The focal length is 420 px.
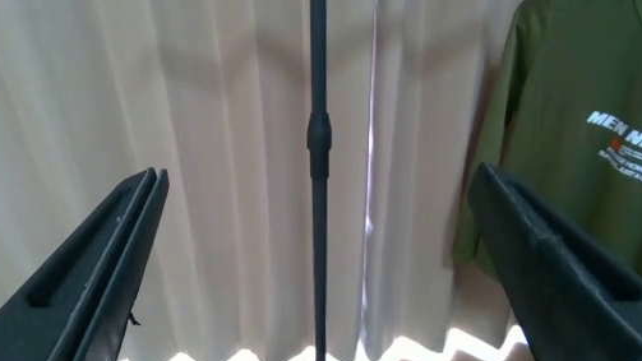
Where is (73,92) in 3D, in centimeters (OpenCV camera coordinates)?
(-47.3, -16.9, 76.0)

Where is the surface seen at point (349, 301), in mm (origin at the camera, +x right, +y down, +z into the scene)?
(71, 320, 1098)

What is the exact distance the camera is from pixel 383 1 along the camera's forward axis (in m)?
0.75

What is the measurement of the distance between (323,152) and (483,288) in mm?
773

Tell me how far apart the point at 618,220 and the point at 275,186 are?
610 millimetres

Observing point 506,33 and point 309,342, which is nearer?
point 506,33

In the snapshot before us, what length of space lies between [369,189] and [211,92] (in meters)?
0.40

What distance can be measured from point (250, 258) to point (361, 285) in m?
0.29

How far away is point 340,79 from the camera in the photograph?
2.734 feet

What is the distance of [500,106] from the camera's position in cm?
78.6

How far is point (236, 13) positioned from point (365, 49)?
0.24m

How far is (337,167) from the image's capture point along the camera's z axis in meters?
0.92

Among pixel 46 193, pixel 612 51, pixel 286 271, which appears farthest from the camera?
pixel 286 271

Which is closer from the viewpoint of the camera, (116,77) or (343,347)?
(116,77)

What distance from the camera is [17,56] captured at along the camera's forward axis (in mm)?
710

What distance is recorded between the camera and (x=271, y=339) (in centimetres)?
111.4

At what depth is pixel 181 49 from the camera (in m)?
0.76

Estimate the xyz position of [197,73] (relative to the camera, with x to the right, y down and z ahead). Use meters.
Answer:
(-0.239, -0.206, 0.791)

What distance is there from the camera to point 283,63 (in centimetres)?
80.2

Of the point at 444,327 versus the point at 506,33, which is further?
the point at 444,327

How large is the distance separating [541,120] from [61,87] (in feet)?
2.84

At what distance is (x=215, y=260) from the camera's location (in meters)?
1.01

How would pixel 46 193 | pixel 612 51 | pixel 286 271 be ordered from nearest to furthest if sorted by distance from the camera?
1. pixel 612 51
2. pixel 46 193
3. pixel 286 271
